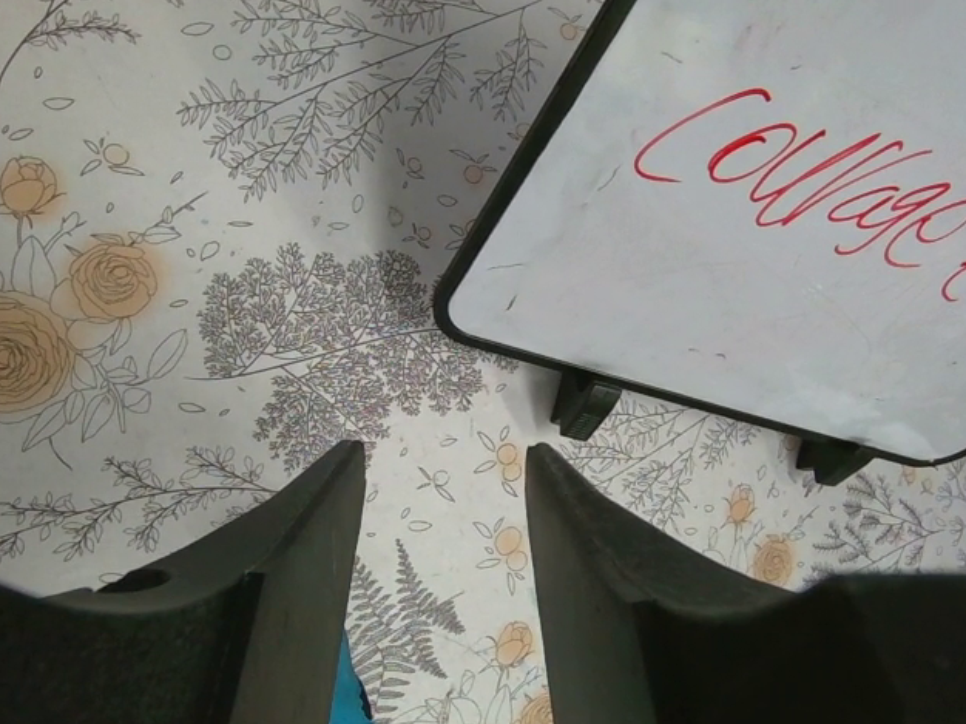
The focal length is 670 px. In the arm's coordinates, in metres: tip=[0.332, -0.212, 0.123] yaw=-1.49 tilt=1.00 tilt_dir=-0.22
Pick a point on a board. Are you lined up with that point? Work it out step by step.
Board: at (786, 238)
Spot straight below the gripper: (326, 435)
Offset right in the image ≈ 0.131 m
Offset up in the image ≈ 0.067 m
Image right, in the arm's axes = (cos(yaw), sin(yaw)) = (cos(-1.49), sin(-1.49)) = (0.081, -0.997)
Image up, in the arm's axes = (-sin(yaw), cos(yaw)) = (0.997, 0.081)
Move = offset right * image right + offset up * image up = 0.131 * (0.081, -0.997) + 0.067 * (0.997, 0.081) = (0.077, -0.125) m
Target = tip + move = (0.332, -0.212) + (0.077, -0.125) = (0.409, -0.337) m
Length of the move = sqrt(0.077^2 + (-0.125)^2) = 0.147 m
Lined up (within 0.02 m)? 0.147 >= 0.02, so no
